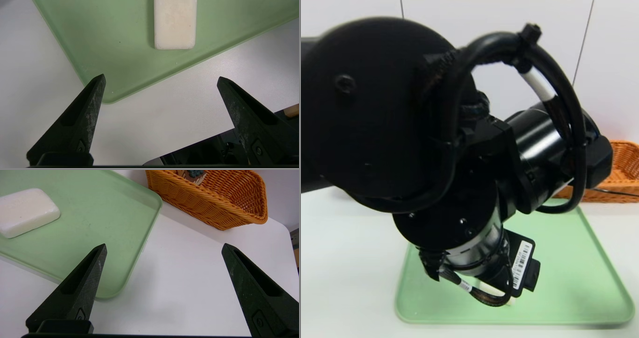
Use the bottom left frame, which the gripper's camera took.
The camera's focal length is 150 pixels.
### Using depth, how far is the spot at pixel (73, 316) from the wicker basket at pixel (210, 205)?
Around 12.7 inches.

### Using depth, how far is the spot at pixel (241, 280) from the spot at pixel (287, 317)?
Around 1.3 inches.

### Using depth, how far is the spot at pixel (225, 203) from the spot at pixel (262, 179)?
Around 7.6 inches.

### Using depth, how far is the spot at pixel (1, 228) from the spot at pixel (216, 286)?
Around 14.5 inches.

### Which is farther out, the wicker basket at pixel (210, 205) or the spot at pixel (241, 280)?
The wicker basket at pixel (210, 205).

